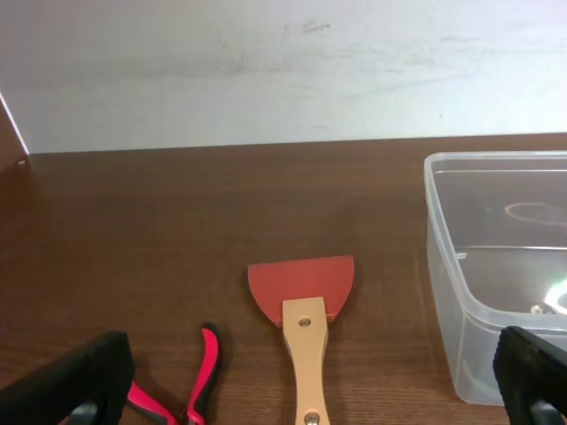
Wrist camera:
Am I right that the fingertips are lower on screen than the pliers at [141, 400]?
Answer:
No.
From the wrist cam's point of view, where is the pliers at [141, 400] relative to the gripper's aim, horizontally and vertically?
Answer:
You'd go 11.6 centimeters left and 15.2 centimeters down.
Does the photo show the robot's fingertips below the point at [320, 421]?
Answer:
No.
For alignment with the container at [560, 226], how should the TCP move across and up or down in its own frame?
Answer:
Aligning the claw with the container at [560, 226] in gripper coordinates takes 22.0 centimeters right and 8.9 centimeters down.
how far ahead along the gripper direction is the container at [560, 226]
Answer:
Close to 23.3 centimeters.
